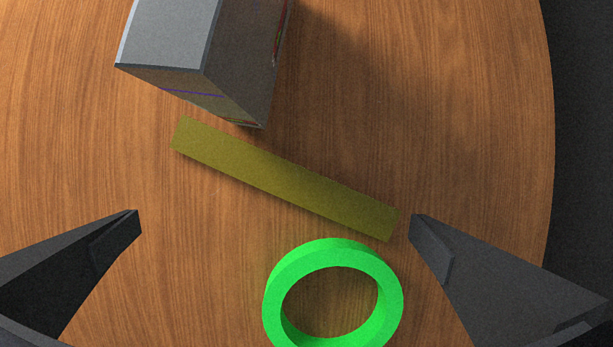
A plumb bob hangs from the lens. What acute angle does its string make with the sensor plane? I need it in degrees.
85
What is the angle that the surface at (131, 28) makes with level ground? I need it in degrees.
0
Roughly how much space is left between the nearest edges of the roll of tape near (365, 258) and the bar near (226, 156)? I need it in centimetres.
0.9
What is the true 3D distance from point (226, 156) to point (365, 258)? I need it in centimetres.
11.5
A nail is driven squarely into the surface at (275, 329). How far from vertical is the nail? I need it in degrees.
0
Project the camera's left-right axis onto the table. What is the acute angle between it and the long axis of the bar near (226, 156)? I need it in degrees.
24
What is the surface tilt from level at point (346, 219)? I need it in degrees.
0
